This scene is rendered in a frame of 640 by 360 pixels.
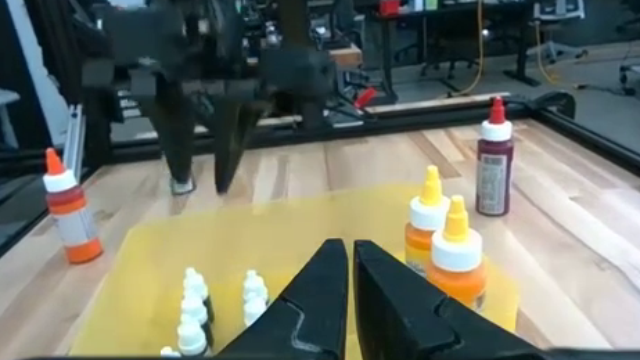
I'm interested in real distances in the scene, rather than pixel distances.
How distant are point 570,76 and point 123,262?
4853 millimetres

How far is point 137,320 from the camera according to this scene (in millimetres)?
341

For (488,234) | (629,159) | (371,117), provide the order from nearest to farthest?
(488,234), (629,159), (371,117)

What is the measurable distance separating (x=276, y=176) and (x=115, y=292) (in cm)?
33.9

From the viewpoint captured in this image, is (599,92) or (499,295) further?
(599,92)

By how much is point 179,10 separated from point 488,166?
325mm

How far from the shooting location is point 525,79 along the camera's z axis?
4.310 m

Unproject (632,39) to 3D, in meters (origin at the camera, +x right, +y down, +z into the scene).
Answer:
(3.121, -1.405, 4.532)

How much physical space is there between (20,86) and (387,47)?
2.938 metres

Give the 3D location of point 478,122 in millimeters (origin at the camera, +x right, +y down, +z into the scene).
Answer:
(269, -97, 769)

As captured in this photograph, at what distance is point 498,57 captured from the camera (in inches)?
174.45

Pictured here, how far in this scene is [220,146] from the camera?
32.8cm

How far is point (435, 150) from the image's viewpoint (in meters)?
0.670

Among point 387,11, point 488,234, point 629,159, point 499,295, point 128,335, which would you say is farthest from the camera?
point 387,11

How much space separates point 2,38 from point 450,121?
3.204 m

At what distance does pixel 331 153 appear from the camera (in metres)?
0.703

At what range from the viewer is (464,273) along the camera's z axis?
24.4 centimetres

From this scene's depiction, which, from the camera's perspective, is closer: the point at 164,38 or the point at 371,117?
the point at 164,38

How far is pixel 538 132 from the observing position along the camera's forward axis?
69.4 centimetres

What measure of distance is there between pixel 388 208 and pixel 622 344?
0.644 feet

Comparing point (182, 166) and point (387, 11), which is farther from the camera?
point (387, 11)

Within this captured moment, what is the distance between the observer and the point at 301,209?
39.9 cm

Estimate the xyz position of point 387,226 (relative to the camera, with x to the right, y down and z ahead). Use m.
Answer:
(0.061, 0.042, 0.414)
